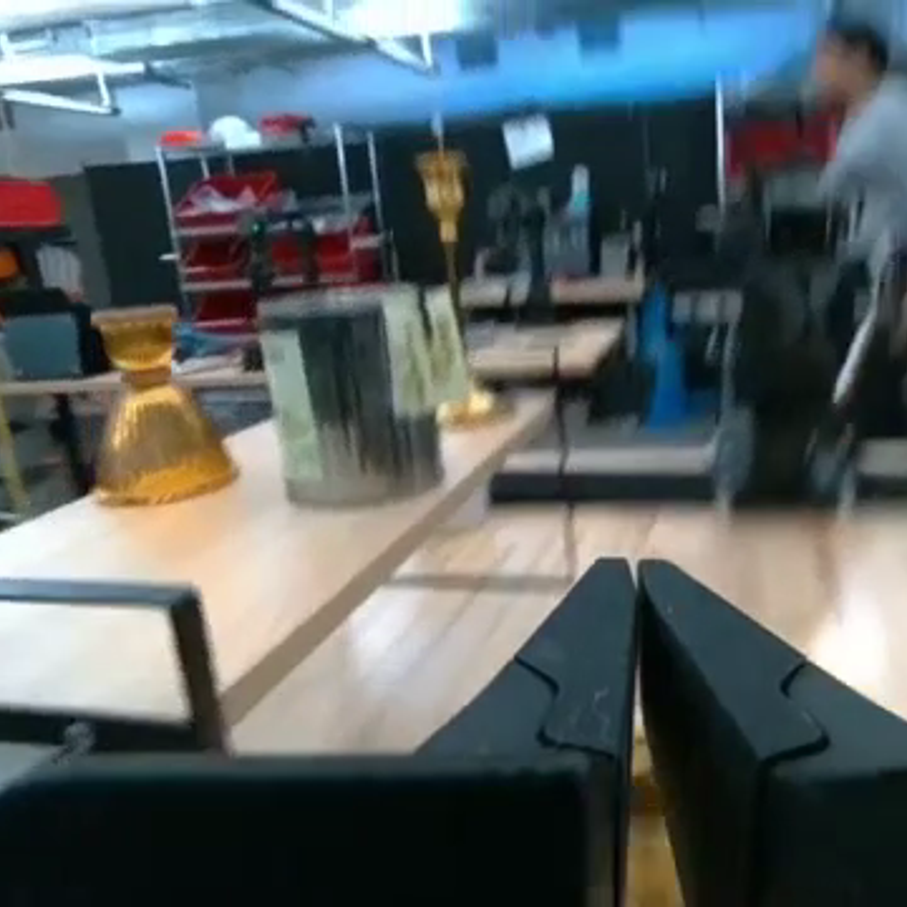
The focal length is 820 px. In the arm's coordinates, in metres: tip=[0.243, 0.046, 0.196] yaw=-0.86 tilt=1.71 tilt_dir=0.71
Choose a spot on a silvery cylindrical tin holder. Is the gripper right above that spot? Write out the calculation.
Silvery cylindrical tin holder: at (361, 439)
Spot straight below the gripper: below the image
Offset right in the image ≈ -0.100 m
Offset up in the image ≈ 0.247 m
Image right, in the arm's axes = (cos(yaw), sin(yaw)) = (cos(-0.86), sin(-0.86)) = (0.652, -0.758)
Image up, in the arm's axes = (-sin(yaw), cos(yaw)) = (0.758, 0.652)
Move = offset right * image right + offset up * image up = -0.100 * (0.652, -0.758) + 0.247 * (0.758, 0.652) = (0.122, 0.237) m
Target = tip + move = (0.243, 0.046) + (0.122, 0.237) = (0.365, 0.283) m
Length of the move = sqrt(0.122^2 + 0.237^2) = 0.267 m
Lined up (within 0.02 m)? 0.267 >= 0.02, so no
